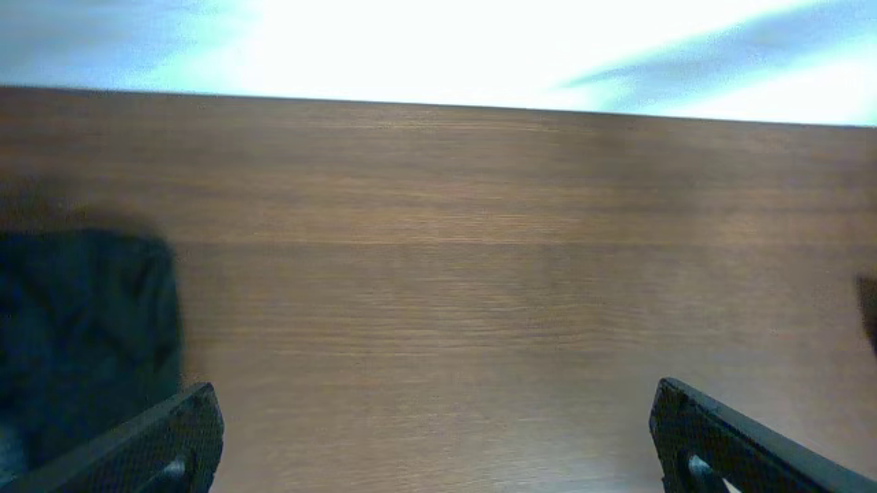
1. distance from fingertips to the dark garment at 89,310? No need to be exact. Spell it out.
thirty-four centimetres
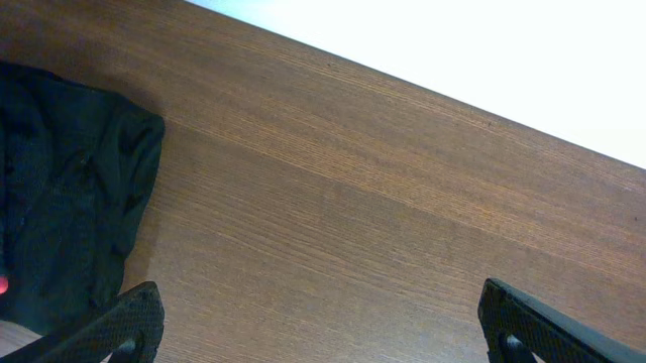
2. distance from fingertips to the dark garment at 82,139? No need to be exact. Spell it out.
thirty centimetres
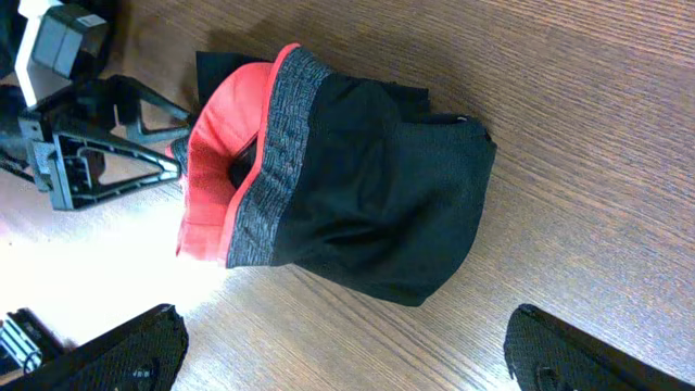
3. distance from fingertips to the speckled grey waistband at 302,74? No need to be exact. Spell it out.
nineteen centimetres
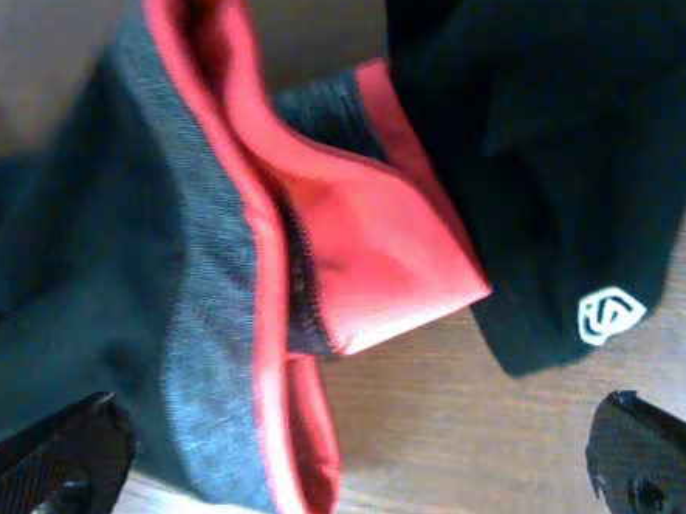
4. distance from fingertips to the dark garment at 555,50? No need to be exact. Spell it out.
nine centimetres
